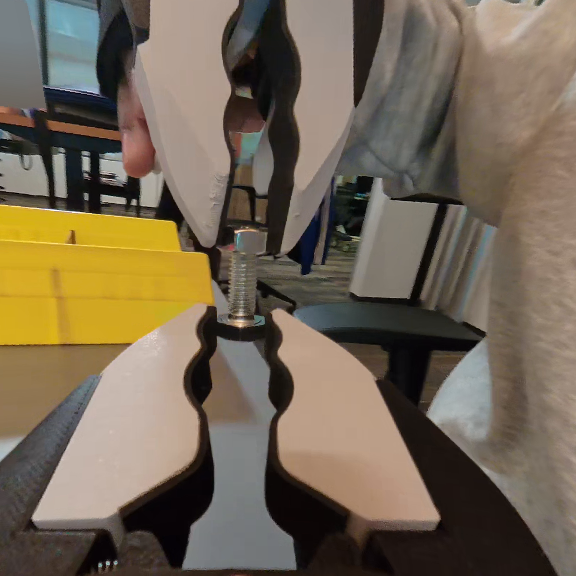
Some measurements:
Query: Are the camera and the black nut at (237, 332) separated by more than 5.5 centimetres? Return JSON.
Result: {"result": true}
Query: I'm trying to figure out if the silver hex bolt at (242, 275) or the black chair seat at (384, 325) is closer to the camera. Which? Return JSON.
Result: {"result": "silver hex bolt"}
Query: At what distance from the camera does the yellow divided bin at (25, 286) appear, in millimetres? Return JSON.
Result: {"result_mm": 318}
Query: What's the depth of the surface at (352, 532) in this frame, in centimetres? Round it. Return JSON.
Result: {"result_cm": 6}
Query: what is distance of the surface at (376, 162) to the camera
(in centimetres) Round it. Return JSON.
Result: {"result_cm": 31}
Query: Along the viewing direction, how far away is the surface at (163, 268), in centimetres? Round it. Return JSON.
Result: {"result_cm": 36}
